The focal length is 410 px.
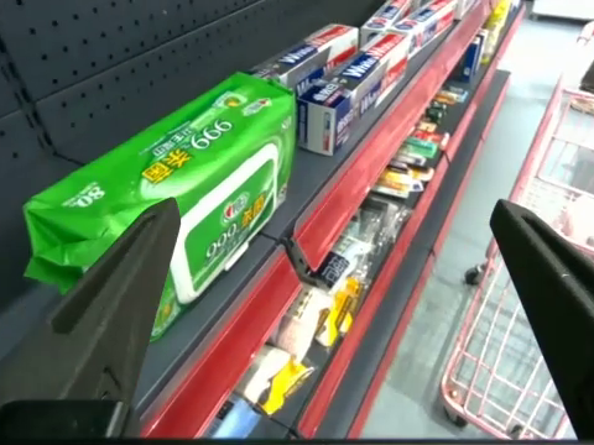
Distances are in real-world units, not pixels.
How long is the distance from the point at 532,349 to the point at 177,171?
4.289 feet

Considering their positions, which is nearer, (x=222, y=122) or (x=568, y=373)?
(x=568, y=373)

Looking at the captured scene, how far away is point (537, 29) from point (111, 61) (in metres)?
3.69

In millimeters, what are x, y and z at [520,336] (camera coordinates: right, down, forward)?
(686, 352, 1232)

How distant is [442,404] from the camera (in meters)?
1.11

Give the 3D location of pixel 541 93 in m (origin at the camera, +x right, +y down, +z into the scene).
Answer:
(1.473, -0.780, 2.435)

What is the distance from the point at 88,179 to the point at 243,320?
136 millimetres

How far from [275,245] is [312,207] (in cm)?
5.3

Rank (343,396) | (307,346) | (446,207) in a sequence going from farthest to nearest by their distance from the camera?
(446,207) > (343,396) > (307,346)

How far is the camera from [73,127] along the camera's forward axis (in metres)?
0.48

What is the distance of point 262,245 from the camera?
331 mm

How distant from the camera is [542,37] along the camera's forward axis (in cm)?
307.5

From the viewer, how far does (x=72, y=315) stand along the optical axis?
8.3 cm

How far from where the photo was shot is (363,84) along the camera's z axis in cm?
42.8

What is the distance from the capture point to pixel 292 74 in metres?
0.46

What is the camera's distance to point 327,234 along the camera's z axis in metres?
0.37

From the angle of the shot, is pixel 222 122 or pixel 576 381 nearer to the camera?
pixel 576 381

